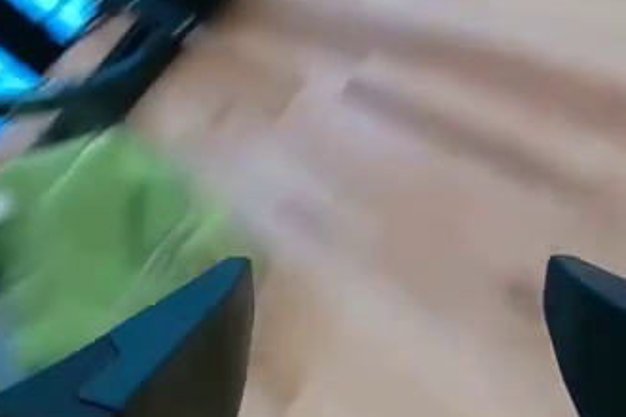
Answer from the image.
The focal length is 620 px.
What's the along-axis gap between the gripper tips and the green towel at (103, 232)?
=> 0.280 m
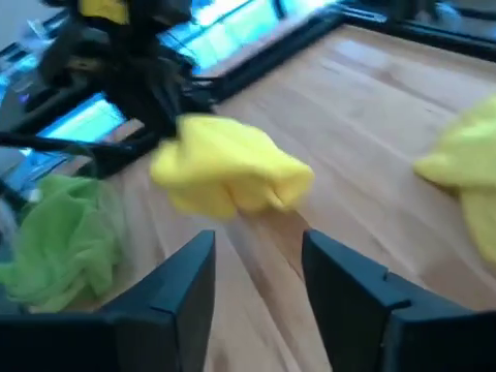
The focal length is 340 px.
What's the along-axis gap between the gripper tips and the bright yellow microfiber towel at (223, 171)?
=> 0.181 m
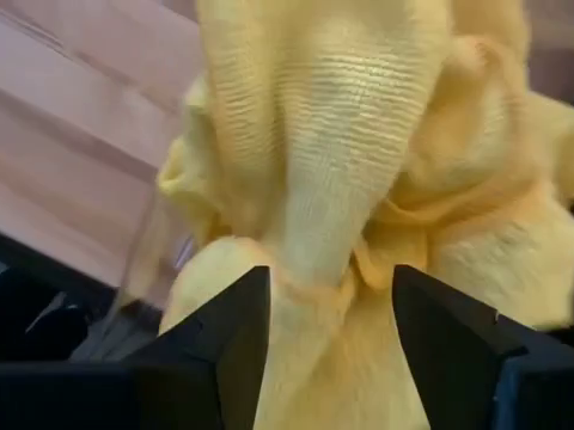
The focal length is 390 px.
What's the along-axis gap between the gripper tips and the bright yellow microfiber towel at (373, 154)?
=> 0.015 m
